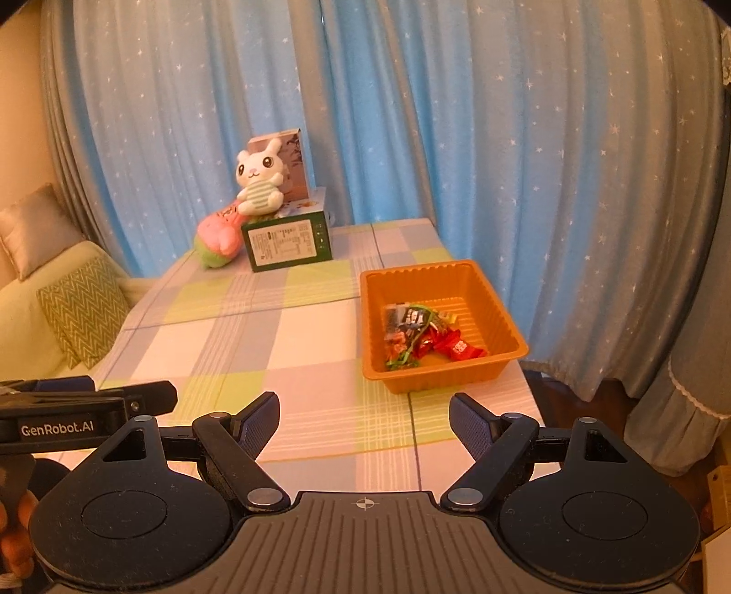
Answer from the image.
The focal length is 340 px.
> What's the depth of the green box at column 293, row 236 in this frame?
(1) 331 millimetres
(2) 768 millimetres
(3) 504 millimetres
(2)
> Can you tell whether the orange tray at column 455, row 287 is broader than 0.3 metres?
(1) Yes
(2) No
(2)
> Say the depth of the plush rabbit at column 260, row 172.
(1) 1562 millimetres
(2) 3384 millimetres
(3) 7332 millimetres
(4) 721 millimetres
(4)
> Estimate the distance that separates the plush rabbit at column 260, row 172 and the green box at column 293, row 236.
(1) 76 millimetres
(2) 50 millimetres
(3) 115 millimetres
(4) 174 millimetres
(4)
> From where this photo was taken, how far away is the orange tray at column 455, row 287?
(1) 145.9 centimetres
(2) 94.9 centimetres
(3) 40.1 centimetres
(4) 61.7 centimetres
(4)
